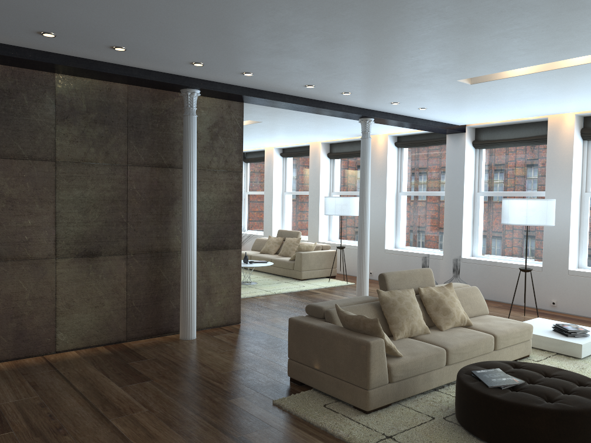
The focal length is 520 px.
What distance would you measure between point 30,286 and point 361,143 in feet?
16.0

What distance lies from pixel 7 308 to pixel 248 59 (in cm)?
340

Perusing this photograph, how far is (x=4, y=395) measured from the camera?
427 centimetres

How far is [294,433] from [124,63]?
3.87 m

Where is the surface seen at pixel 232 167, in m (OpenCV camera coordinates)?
(-0.81, -0.69, 6.67)

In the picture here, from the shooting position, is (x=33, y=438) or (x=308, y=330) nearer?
(x=33, y=438)

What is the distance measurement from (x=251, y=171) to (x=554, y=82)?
33.4ft

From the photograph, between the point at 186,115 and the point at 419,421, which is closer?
the point at 419,421

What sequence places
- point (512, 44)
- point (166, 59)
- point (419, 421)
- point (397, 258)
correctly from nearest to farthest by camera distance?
point (419, 421) < point (512, 44) < point (166, 59) < point (397, 258)

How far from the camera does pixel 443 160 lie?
9.97 m

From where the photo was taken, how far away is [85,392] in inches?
172

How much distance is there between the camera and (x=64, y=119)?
211 inches

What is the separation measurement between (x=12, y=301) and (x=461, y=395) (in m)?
4.27

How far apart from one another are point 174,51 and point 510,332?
427cm

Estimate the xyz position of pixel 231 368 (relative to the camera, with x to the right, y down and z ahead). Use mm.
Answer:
(-626, 1434, 5044)

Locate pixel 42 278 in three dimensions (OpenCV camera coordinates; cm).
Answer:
(-259, 58, 531)

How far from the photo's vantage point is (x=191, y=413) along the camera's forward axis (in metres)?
3.99

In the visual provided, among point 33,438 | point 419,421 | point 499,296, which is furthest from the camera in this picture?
point 499,296

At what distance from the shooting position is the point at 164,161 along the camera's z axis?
6086 mm

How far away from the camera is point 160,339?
604 centimetres

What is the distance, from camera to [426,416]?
3.96 meters

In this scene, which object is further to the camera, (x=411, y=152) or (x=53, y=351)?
(x=411, y=152)

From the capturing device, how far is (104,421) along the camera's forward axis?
12.5 ft
